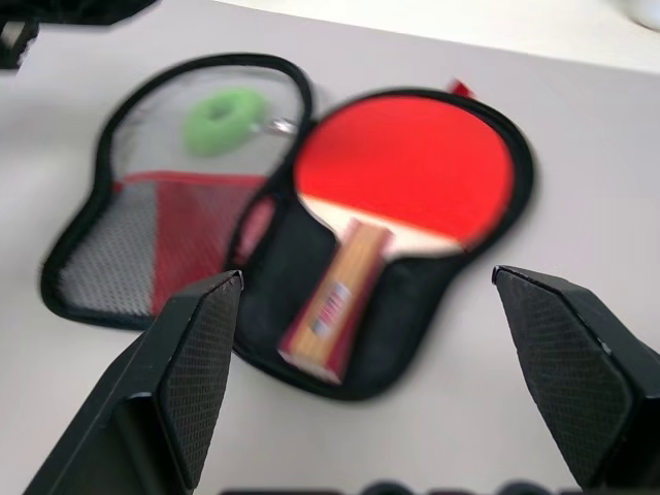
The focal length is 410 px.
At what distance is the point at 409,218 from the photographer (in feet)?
0.868

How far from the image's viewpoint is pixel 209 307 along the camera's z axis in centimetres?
8.1

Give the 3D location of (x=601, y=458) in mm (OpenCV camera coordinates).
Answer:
(44, 34, 65)

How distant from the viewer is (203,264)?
25.4 cm

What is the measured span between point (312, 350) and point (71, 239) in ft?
0.588

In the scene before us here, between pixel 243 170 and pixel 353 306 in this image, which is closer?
pixel 353 306

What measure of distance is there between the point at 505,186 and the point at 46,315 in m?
0.307

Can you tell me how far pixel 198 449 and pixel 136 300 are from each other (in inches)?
7.59

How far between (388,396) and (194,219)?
16.8cm

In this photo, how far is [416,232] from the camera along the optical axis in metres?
0.260

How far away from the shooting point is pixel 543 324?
83 millimetres

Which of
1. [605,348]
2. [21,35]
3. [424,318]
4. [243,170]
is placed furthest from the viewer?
[243,170]

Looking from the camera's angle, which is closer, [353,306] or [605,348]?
[605,348]

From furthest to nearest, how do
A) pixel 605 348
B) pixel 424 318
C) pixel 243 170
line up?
pixel 243 170 > pixel 424 318 > pixel 605 348

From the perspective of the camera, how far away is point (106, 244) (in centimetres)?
26.5

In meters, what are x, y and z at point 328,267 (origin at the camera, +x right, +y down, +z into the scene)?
(0.001, 0.012, 0.251)

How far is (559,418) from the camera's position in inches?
3.01

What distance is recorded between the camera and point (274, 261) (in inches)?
9.94

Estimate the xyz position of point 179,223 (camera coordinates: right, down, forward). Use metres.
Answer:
(-0.100, -0.017, 0.274)

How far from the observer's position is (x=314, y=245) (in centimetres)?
26.0

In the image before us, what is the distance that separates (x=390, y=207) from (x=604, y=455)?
213mm

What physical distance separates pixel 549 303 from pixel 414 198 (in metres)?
0.198

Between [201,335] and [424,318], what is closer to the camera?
[201,335]
